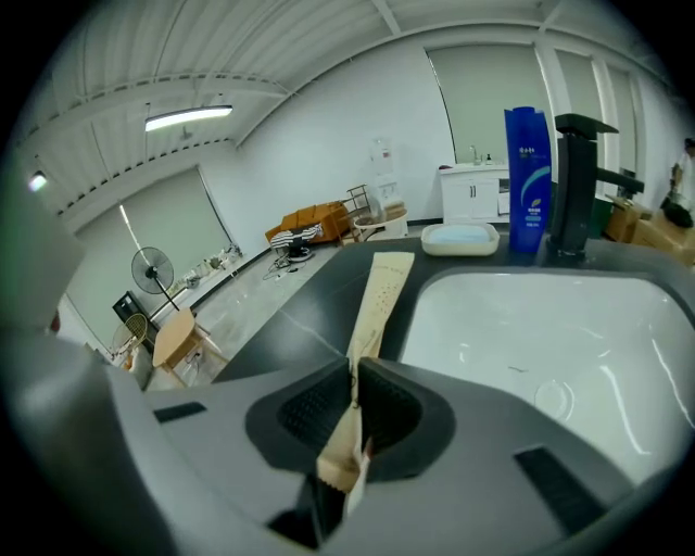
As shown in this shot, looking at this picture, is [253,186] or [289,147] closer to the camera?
[289,147]

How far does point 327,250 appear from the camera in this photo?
2705mm

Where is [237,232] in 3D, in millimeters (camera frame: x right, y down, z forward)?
(-2739, -1026, 3391)

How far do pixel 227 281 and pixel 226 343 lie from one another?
2.29 meters

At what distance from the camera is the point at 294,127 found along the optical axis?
2.30 m

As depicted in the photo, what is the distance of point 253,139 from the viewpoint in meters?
2.71

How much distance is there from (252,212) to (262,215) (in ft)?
0.91

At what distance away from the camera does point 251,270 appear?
3.18 m

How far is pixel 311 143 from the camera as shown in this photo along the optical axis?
7.887 feet

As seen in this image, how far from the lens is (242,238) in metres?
3.51

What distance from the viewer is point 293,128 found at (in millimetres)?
2322

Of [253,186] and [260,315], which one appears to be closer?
[260,315]

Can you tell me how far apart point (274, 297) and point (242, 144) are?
392.6 cm

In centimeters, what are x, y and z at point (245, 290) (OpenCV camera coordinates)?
(-175.2, 24.5, 243.4)

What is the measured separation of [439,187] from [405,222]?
0.76 metres

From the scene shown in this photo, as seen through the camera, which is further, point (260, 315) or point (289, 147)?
point (289, 147)

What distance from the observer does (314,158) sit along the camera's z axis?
8.373 feet

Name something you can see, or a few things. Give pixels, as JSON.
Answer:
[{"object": "packet", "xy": [380, 299]}]
